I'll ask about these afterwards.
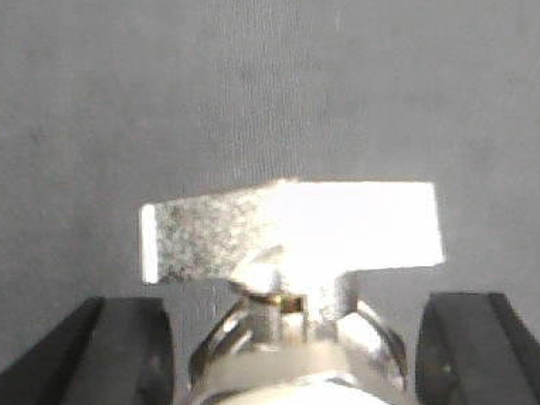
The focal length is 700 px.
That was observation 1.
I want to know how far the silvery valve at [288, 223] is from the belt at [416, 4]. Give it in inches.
16.2
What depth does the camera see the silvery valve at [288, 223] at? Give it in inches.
4.0
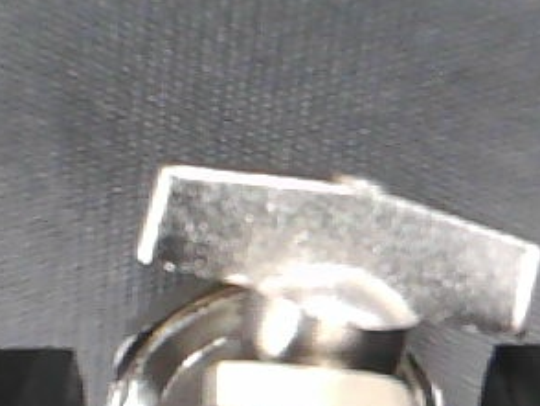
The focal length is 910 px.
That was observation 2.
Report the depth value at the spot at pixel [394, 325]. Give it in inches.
3.9
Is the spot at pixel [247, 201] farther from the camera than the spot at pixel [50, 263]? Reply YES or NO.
NO
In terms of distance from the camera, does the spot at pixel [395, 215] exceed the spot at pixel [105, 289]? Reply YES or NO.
NO
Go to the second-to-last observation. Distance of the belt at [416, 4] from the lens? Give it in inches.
18.7
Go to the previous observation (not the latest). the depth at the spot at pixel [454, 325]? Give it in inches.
4.0
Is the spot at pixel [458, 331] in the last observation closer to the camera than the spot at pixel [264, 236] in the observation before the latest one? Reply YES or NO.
NO
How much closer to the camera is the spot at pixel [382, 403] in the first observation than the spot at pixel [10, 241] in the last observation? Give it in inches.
4.5
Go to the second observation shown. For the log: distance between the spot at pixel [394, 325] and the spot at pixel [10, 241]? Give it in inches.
4.8
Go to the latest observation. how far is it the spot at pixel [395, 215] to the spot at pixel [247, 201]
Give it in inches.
0.6
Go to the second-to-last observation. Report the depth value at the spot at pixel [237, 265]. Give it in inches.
4.0
